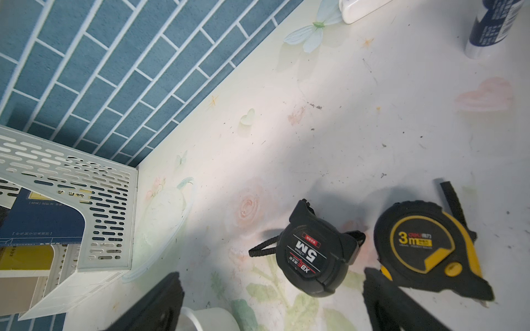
**What's the horizontal offset of the black-and-yellow tape measure @ (424,240) from the tool tip in this view? (in inches)**
4.6 to the right

**What's the horizontal offset of the black tape measure @ (315,252) from the tool tip in this view? (in inches)**
1.7 to the right

**what's the forward distance to the black-and-yellow tape measure @ (424,240) from the fingertips along the approach axis
(in inches) Just the number.**
1.6

**If the gripper moves 6 in in the direction it points, is it still short of the black tape measure @ (315,252), or not?**
no

